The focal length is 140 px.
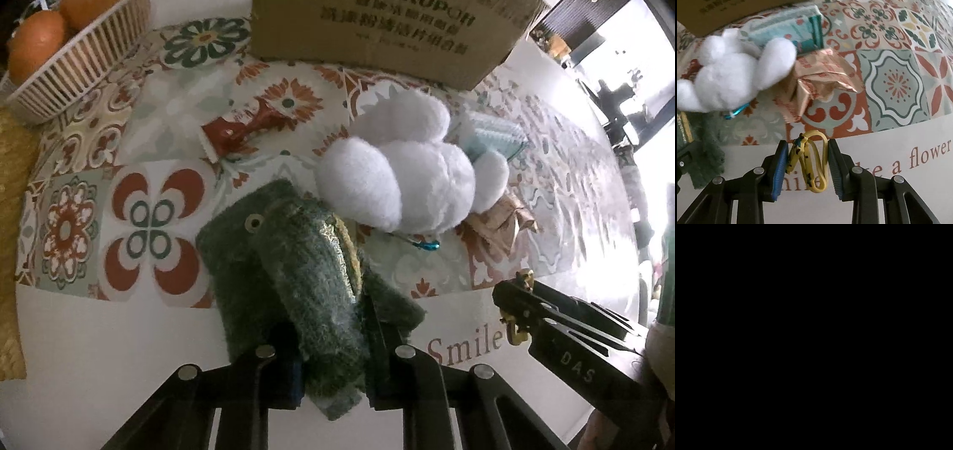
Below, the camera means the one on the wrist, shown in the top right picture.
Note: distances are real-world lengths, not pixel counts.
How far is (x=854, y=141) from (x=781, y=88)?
3.80 inches

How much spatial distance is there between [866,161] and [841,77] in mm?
93

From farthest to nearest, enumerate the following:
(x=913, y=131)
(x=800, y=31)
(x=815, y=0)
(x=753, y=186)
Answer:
(x=815, y=0) > (x=913, y=131) > (x=800, y=31) > (x=753, y=186)

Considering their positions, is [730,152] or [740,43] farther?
[730,152]

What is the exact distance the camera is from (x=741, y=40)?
0.124m

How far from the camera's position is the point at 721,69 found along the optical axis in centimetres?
10.6

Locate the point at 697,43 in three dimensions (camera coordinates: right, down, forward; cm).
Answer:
(-22.9, -13.4, 18.2)

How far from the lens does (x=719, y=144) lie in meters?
0.152

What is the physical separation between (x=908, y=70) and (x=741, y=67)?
0.647ft

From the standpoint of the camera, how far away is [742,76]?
11.4 cm

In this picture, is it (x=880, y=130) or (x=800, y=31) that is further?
(x=880, y=130)

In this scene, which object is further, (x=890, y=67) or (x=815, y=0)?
(x=815, y=0)

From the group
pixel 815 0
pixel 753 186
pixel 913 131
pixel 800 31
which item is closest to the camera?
pixel 753 186

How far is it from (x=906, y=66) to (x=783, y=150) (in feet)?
0.587

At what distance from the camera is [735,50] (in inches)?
4.80

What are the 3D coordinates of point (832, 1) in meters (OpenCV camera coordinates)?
(0.031, -0.176, 0.174)

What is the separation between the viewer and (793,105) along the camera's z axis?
12.9 centimetres

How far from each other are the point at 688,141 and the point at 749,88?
0.110 metres

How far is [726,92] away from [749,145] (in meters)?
0.071

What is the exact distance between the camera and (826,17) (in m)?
0.169

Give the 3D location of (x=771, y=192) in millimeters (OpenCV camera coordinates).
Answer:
(-23, 43, 64)

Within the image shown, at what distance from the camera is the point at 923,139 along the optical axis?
0.140 metres

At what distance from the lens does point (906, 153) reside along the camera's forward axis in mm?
139
